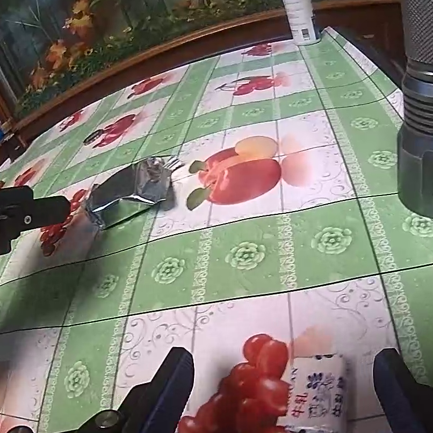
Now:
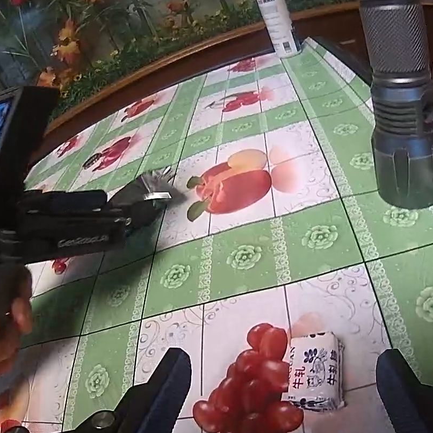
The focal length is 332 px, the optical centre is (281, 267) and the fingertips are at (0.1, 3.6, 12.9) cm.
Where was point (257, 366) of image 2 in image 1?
[252, 383]
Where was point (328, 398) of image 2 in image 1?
[332, 431]
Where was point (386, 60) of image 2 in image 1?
[425, 51]
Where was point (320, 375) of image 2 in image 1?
[325, 404]
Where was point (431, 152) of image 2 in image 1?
out of view
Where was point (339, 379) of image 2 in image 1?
[345, 409]
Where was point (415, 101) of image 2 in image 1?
out of view
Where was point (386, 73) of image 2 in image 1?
[423, 64]
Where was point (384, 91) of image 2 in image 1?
[419, 84]
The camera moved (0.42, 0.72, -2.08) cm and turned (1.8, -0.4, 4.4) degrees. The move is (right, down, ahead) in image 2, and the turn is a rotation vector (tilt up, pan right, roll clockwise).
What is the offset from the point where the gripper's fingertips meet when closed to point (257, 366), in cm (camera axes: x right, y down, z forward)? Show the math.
Same point in image 1: (252, 383)
Lens distortion: small
Corrected for the turn = (252, 383) rotated by (-1.8, 0.4, -4.4) degrees = (263, 397)
Shift in y = 397 − 366 = 31 px
Pixels from centre = 397 − 267 = 130 px
Depth = (focal length × move down − pixels from centre × move ahead) ÷ shift = (332 × 0.72 − 130 × (-2.08)) ÷ 31 = (239.04 − (-270.4)) ÷ 31 = 509.44 ÷ 31 = 16.4 cm
Right of the camera ≈ -1.3 cm
Down from the camera ≈ 5.1 cm
Offset = (right, down, depth) − fingertips = (-1.3, 5.1, 16.4) − (0.1, 3.6, 12.9) = (-1.4, 1.5, 3.5) cm
Between the fingers? no
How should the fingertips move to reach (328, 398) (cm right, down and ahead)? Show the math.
Same point in image 1: (332, 431)
Lens distortion: too large to triangulate
Estimated depth ≈ 12.4 cm
Right of the camera ≈ 1.9 cm
Down from the camera ≈ 5.2 cm
Offset = (right, down, depth) − fingertips = (1.9, 5.2, 12.4) − (0.1, 3.6, 12.9) = (1.8, 1.6, -0.5) cm
Between the fingers? maybe
